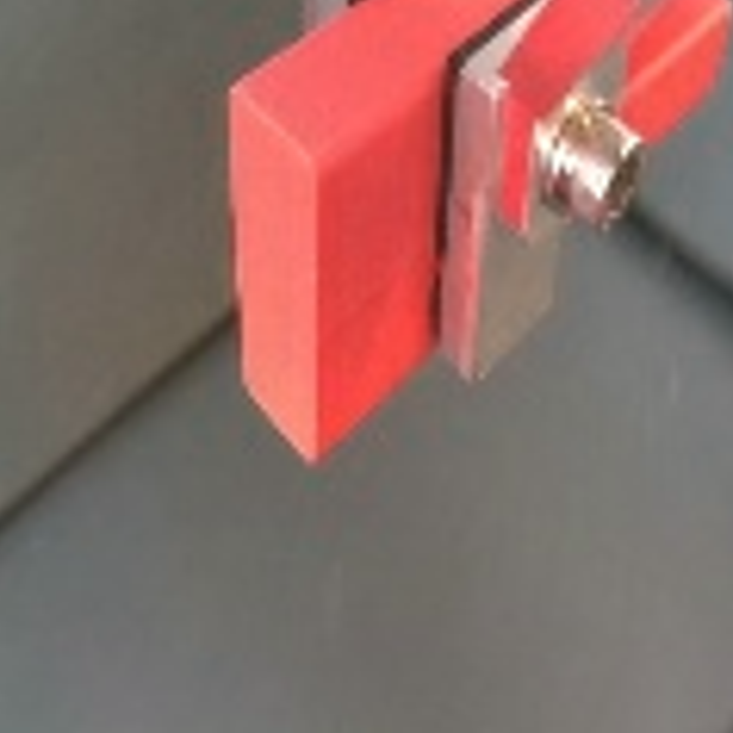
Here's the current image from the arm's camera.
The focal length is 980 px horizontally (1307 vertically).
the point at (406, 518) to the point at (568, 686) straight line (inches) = 2.7
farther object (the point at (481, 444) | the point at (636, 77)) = point at (481, 444)
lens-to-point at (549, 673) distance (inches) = 12.0
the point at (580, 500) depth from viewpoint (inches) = 13.3
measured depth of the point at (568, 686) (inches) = 12.0
